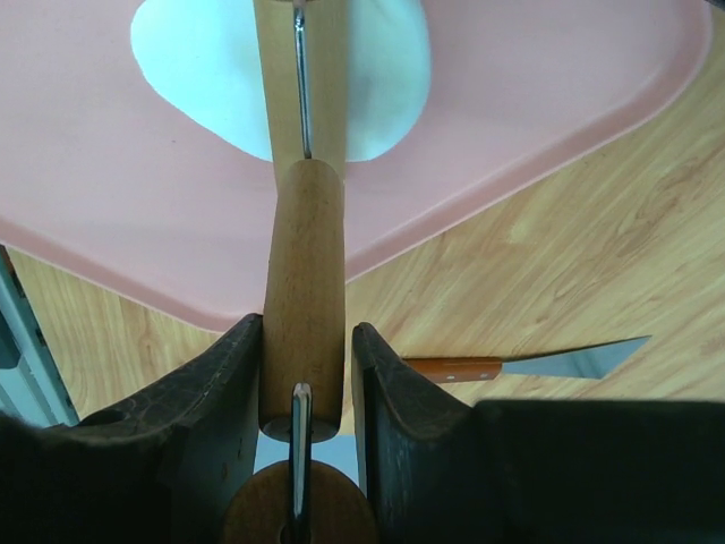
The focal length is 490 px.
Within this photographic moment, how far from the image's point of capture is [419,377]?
9.7 centimetres

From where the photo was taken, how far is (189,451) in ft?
0.247

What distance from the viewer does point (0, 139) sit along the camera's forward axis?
0.205 meters

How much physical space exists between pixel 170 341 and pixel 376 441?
30.7 centimetres

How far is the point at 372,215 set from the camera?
0.893 ft

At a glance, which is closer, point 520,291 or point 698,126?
point 698,126

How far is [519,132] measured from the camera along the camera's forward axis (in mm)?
237

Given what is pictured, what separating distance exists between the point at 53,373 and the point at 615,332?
1.550ft

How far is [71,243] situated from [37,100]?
92mm

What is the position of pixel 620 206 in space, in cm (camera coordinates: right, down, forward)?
(14.9, -3.8, 29.3)

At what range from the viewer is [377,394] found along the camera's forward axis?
3.52 inches

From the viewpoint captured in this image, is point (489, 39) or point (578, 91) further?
point (578, 91)

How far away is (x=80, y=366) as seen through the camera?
377 millimetres

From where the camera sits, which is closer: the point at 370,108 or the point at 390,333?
the point at 370,108

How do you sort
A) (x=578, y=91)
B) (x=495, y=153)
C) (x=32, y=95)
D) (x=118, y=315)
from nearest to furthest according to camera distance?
(x=32, y=95)
(x=578, y=91)
(x=495, y=153)
(x=118, y=315)

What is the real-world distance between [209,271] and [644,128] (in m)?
0.248

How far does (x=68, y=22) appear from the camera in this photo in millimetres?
171

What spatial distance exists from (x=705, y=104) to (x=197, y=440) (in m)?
0.270

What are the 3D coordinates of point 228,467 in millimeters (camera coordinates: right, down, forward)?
(-29, 42, 103)

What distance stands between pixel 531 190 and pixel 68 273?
27.7 cm

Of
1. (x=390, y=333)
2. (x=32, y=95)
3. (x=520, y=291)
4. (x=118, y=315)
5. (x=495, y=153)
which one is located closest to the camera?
(x=32, y=95)

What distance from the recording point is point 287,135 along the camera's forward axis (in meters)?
0.169

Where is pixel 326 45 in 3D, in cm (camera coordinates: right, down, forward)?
(-1.2, -7.4, 15.9)
